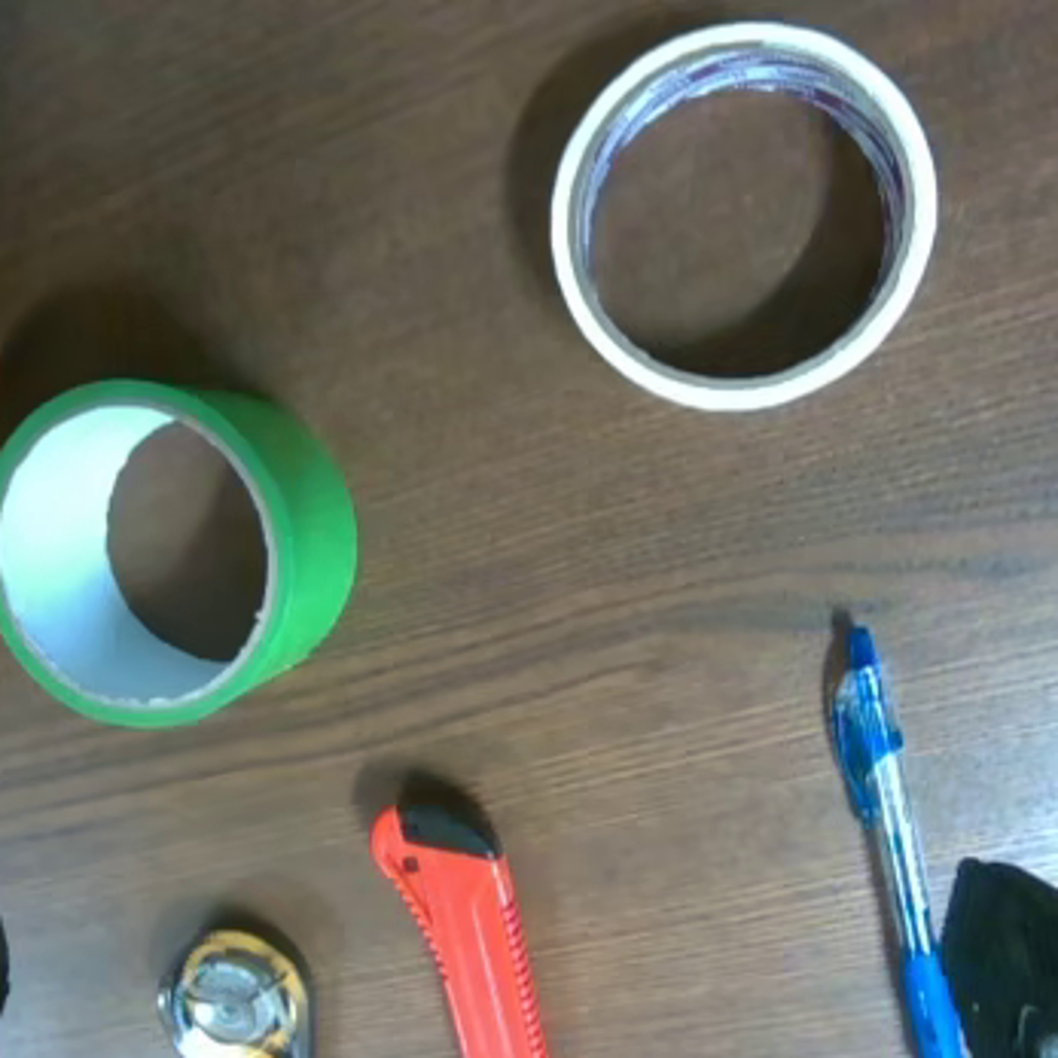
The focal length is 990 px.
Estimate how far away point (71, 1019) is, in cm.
32.9
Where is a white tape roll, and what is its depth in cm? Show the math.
Position in the image: (779, 59)
Edge pixels: (602, 355), (883, 75)
Apparent size = √((883 − 602)² + (355 − 75)²) = 397 px
Real size ≈ 9.0 cm
Depth = focal length × real size ÷ apparent size = 990 × 9.0 ÷ 397 = 22.4 cm
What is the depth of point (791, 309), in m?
0.26
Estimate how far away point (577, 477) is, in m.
0.28
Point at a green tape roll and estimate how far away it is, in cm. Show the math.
Position in the image: (108, 669)
Edge pixels: (167, 388), (167, 724)
Apparent size = 724 − 388 = 336 px
Real size ≈ 8.5 cm
Depth = focal length × real size ÷ apparent size = 990 × 8.5 ÷ 336 = 25.0 cm
